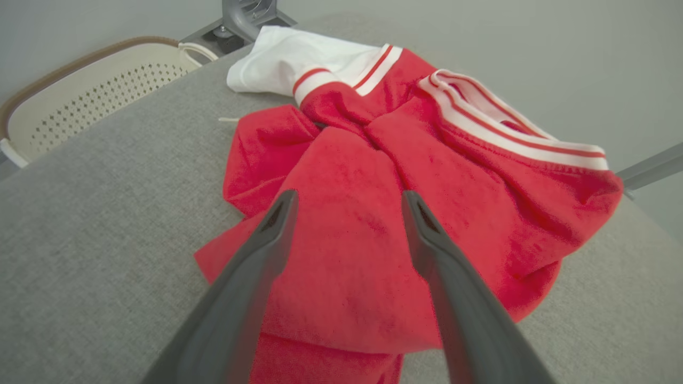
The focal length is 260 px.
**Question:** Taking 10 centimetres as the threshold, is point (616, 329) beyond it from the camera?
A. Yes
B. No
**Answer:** A.

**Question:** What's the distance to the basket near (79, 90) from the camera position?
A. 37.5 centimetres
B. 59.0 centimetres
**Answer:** A.

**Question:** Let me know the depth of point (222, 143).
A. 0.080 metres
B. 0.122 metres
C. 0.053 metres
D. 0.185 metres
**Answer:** D.

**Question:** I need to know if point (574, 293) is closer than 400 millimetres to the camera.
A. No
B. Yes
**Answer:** B.

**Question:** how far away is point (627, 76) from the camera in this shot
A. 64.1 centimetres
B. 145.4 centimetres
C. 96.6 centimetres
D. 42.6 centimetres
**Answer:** D.

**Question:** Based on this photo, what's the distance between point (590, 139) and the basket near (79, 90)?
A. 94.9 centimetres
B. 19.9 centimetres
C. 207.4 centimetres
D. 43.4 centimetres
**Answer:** A.

